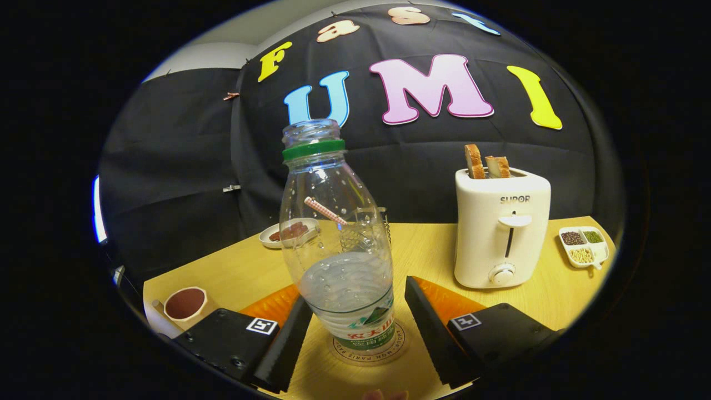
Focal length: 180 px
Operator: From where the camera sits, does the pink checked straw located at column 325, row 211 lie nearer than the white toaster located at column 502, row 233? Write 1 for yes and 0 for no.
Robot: 1
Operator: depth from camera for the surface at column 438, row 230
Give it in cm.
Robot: 36.1 cm.
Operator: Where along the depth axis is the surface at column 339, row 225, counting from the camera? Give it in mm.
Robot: 80 mm.
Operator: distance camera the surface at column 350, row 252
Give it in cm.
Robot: 8.3 cm.
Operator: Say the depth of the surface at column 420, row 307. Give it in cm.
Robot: 9.6 cm.
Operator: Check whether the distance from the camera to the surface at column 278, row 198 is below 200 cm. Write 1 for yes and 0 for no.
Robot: 1
